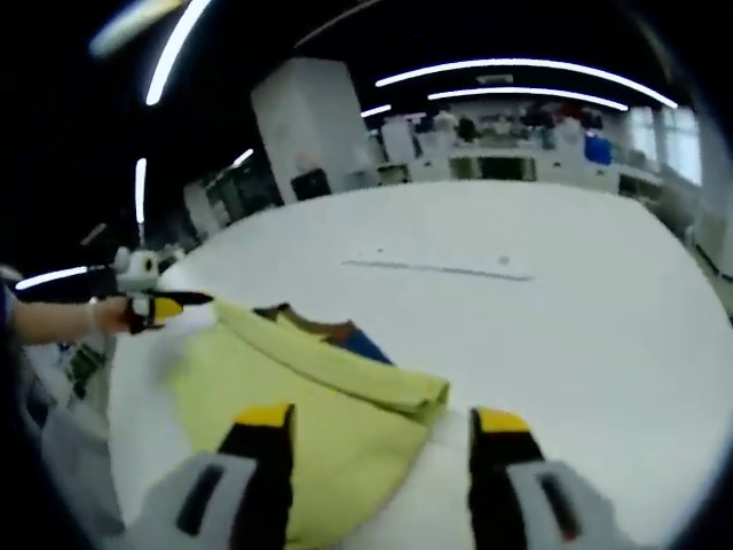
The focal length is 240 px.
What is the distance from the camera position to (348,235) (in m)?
0.517

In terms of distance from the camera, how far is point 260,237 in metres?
0.777

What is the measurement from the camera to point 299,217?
0.849 m

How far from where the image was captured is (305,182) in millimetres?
2393

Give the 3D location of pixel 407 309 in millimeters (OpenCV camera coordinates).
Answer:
(34, 18, 268)

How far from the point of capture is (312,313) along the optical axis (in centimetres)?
30.7

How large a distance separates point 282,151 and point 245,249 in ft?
8.601

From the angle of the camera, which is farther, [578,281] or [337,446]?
[578,281]

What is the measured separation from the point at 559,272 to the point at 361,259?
0.304 metres

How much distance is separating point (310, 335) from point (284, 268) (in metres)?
0.256

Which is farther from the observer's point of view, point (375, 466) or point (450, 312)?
point (450, 312)

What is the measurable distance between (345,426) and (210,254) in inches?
41.24

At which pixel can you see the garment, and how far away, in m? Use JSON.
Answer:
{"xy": [293, 395], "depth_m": 0.190}

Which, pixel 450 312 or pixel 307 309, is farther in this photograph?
pixel 307 309

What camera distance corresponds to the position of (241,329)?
0.288 m

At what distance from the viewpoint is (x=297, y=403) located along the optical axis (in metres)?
0.182

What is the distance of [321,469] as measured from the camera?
132 millimetres

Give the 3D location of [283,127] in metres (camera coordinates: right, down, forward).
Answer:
(-1.174, -2.088, 2.322)
